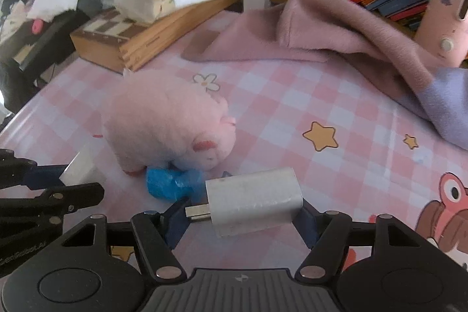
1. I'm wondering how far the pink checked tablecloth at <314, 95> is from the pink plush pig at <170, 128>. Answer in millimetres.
They're about 165 mm apart.
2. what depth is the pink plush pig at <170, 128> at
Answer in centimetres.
Roughly 16.0 cm from the viewpoint.
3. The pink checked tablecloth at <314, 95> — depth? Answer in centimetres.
Around 25.6 cm.
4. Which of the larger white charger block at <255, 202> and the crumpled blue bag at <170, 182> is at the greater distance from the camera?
The crumpled blue bag is further.
